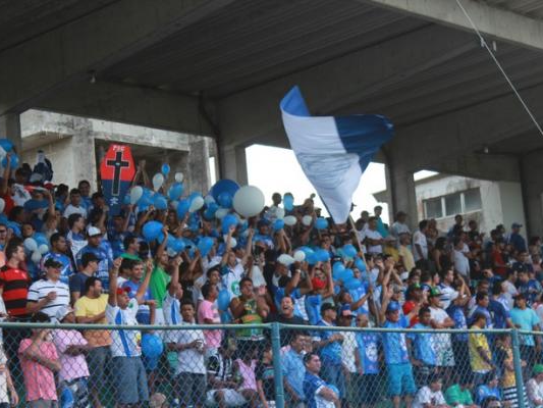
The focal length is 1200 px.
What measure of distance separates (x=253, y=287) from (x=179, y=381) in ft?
15.0

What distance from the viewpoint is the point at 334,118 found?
11989 millimetres

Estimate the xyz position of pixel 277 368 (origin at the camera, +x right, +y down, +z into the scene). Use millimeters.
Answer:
(41, 1097, 7997)

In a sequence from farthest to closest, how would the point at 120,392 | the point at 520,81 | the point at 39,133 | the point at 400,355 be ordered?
1. the point at 39,133
2. the point at 520,81
3. the point at 400,355
4. the point at 120,392

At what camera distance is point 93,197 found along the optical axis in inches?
613

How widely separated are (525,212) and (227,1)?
16172mm

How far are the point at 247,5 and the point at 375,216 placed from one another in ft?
16.1

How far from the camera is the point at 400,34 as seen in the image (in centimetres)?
1989

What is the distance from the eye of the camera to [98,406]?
8461mm

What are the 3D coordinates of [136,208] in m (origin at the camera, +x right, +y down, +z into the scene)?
(-1.77, 0.06, 15.65)

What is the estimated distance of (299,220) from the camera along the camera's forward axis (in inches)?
716

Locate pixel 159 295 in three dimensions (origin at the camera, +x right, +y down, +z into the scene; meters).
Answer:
(-1.23, 1.00, 13.11)

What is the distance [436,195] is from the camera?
38972 millimetres

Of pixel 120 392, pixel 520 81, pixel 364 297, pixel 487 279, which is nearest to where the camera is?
pixel 120 392

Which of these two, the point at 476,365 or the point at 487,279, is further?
the point at 487,279

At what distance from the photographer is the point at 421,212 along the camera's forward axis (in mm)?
40001

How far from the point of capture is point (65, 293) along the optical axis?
1122 centimetres

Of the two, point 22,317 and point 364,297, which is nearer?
point 22,317

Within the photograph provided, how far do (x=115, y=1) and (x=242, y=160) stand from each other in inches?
244

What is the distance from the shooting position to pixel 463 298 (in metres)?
16.7

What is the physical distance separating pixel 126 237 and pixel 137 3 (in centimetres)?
411

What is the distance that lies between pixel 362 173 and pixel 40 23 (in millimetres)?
7595

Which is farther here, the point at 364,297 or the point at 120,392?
the point at 364,297
